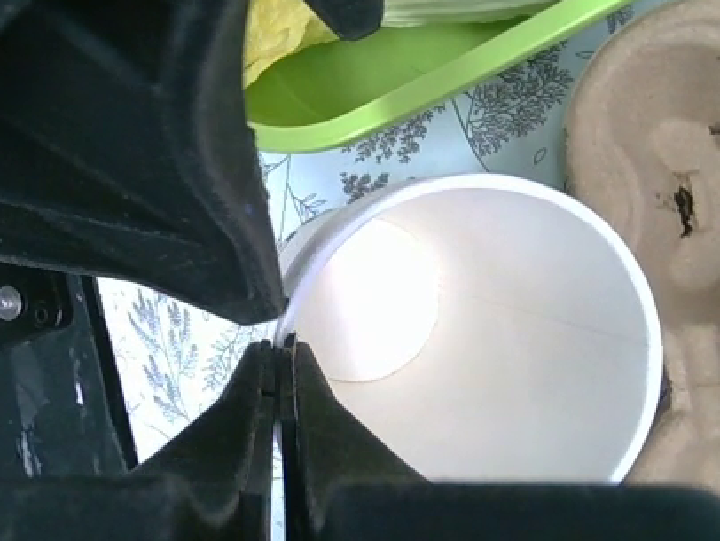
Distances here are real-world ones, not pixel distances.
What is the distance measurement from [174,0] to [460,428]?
153 mm

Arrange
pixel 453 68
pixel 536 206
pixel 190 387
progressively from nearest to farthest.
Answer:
pixel 536 206 < pixel 453 68 < pixel 190 387

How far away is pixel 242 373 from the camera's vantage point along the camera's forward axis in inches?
4.79

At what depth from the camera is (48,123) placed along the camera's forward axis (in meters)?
0.089

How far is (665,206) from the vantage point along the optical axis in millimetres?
226

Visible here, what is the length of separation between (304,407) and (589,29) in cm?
22.7

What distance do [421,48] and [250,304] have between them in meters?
0.194

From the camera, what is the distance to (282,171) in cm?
32.3

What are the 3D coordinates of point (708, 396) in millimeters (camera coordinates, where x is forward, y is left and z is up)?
(201, -95, -35)

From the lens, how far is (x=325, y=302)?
190mm

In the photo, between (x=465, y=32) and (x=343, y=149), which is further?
(x=343, y=149)

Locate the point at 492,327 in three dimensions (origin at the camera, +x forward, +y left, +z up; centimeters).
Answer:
(19.7, -3.6, -1.6)

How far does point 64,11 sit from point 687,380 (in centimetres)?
19.1

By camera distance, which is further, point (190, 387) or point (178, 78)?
point (190, 387)

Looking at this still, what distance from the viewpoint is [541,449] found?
0.578ft

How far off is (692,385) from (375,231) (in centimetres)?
9.8

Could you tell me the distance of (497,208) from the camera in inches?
6.40

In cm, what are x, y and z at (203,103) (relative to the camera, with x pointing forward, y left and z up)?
(6.8, 1.6, 1.7)

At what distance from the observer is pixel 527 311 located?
18.8cm

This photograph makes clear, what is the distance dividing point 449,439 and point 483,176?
0.252 ft

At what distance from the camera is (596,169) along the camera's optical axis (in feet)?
0.688

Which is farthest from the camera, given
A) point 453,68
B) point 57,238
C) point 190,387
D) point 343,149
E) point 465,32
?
point 190,387

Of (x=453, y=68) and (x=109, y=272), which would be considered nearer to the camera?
(x=109, y=272)
